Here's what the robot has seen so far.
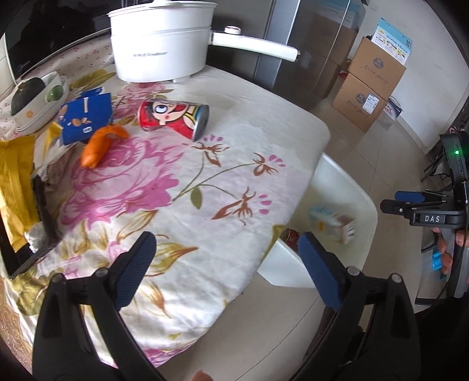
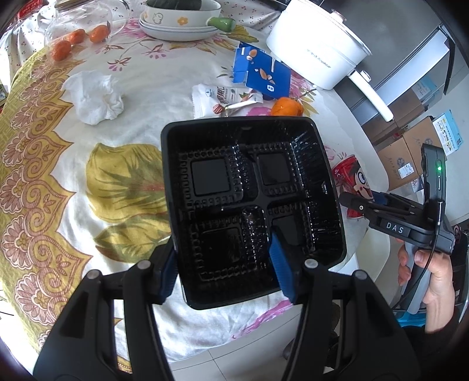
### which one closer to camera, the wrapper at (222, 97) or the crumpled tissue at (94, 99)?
The crumpled tissue

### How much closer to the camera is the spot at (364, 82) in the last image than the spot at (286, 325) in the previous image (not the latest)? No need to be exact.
5 centimeters

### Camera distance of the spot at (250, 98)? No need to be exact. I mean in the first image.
31 centimeters

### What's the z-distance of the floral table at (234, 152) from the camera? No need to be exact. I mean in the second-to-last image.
23 centimeters

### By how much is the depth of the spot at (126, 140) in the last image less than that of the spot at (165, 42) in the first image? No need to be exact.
7 centimeters

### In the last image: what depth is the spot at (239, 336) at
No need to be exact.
14 centimeters

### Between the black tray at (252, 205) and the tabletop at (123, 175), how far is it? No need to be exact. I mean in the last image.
12 centimeters

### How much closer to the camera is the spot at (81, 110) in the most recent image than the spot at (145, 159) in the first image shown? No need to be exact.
8 centimeters

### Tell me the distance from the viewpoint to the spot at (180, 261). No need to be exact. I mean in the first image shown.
15 centimeters

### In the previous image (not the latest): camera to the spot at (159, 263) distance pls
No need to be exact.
14 centimeters

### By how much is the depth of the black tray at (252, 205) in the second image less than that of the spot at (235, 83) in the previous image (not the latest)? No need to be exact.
22 centimeters

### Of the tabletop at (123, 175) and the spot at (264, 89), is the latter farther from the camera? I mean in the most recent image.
Yes

